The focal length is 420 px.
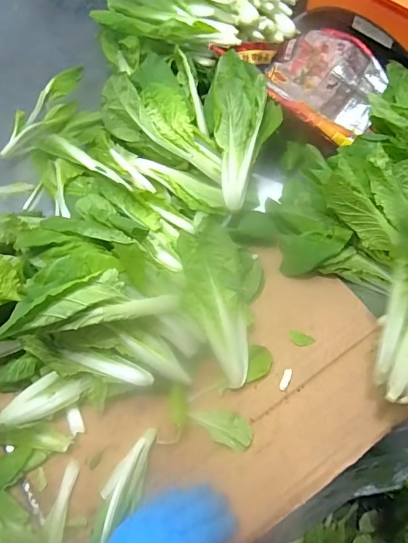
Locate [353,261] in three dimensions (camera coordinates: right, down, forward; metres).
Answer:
(0.179, -0.013, 0.509)

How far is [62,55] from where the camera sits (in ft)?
2.402

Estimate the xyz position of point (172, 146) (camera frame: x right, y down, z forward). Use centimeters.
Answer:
(-4.2, -16.4, 55.0)

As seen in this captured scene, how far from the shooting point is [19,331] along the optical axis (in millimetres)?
384

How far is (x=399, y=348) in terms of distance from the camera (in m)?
0.379

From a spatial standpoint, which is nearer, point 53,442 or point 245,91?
point 53,442

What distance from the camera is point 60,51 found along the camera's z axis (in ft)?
2.415

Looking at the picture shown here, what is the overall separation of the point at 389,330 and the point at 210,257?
8.13 inches

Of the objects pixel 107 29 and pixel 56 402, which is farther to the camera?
pixel 107 29

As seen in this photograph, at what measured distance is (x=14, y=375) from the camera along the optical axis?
45.9 centimetres

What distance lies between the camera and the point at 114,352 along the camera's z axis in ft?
1.473

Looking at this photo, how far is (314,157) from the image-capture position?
0.537m

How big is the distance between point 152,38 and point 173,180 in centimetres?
22.0

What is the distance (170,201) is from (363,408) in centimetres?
34.3

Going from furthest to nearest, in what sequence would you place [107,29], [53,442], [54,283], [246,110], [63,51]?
[63,51] > [107,29] > [246,110] > [53,442] > [54,283]

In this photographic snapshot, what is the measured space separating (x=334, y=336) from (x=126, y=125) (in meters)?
0.383

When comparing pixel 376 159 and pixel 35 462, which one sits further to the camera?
pixel 376 159

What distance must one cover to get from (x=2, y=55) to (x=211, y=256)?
1.828 feet

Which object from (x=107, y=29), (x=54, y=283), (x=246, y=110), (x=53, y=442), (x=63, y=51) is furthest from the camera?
(x=63, y=51)

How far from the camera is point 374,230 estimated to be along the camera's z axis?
1.570 feet

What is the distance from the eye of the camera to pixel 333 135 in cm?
56.0

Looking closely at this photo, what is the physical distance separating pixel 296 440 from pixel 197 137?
0.383m

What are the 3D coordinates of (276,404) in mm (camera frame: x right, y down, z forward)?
(79, 145, 470)
